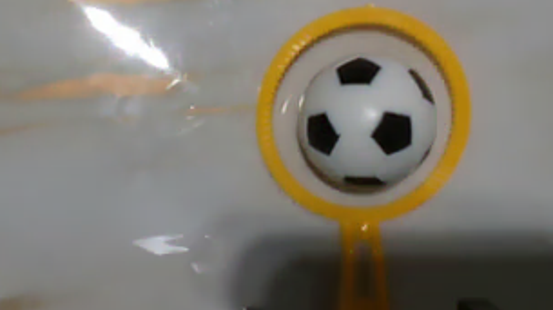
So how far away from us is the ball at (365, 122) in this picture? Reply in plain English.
Roughly 19.8 cm from the viewpoint.
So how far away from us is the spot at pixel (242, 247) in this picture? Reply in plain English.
Roughly 23.0 cm from the viewpoint.
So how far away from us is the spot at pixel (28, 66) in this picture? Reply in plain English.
Roughly 22.3 cm from the viewpoint.
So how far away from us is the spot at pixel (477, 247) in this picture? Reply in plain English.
Roughly 23.6 cm from the viewpoint.
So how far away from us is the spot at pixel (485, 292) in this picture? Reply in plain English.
Roughly 23.7 cm from the viewpoint.
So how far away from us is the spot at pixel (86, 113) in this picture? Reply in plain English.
Roughly 22.5 cm from the viewpoint.
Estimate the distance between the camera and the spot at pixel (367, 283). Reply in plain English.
23.3 cm, roughly.
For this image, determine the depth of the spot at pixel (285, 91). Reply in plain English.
I'd say 23.0 cm.
